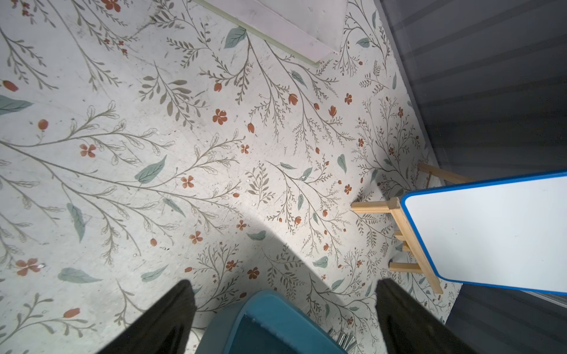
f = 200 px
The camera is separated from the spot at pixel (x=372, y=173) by 37.7 cm.
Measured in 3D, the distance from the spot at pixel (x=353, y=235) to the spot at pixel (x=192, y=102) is 32.8 cm.
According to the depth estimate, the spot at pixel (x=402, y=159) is 42.0 cm from the camera.
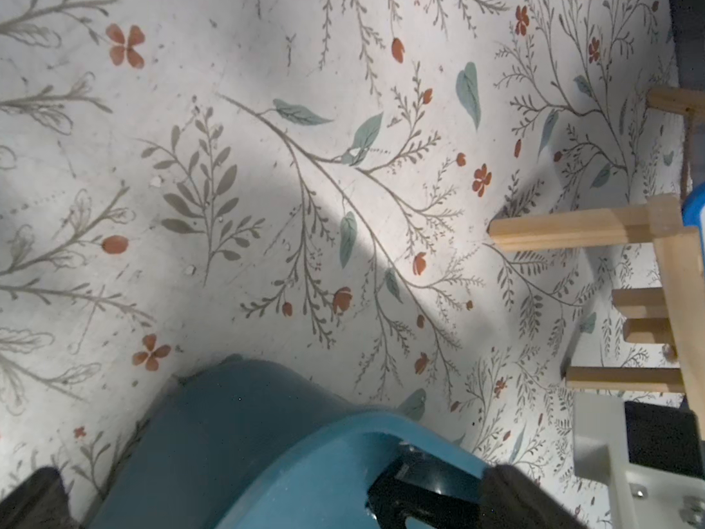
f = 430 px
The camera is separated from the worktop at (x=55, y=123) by 10.6 cm.
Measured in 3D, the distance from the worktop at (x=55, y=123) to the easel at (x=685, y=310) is 28.1 cm.
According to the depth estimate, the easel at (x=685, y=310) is 24.5 cm from the camera.
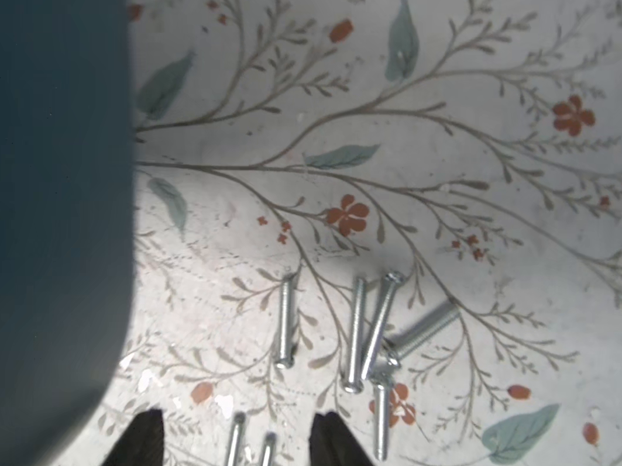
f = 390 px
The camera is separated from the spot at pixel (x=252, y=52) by 15.5 cm.
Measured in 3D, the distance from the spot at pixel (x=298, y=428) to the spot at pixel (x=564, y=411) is 10.7 cm.
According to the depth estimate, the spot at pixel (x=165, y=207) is 15.9 cm from the camera.
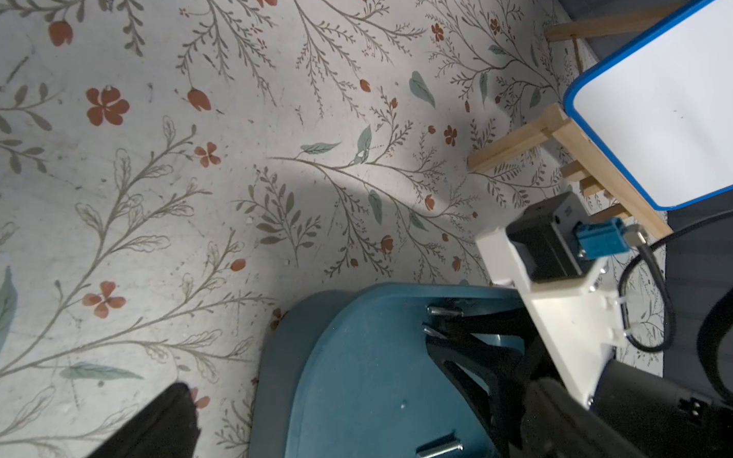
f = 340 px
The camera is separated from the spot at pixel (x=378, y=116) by 24.4 cm.
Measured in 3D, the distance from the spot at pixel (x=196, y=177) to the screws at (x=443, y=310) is 19.2 cm.
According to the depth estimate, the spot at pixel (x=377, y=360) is 23.7 cm from the camera.
